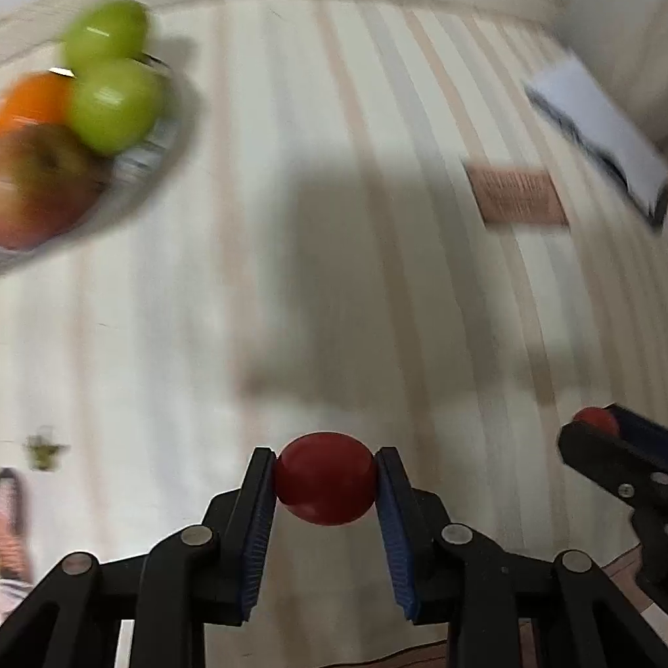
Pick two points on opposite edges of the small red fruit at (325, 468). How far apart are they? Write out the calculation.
Real size: about 2.8 cm
Edges: (325, 432), (325, 525)
Size in pixels = 525 - 432 = 93 px
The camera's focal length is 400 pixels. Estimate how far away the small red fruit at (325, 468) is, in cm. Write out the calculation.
Depth = focal length * real size / size in pixels = 400 * 2.8 / 93 = 12.0 cm
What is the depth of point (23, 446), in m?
0.173
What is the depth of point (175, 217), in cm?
20.4
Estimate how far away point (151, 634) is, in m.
0.047
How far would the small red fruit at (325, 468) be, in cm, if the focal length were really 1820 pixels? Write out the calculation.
Depth = focal length * real size / size in pixels = 1820 * 2.8 / 93 = 54.8 cm
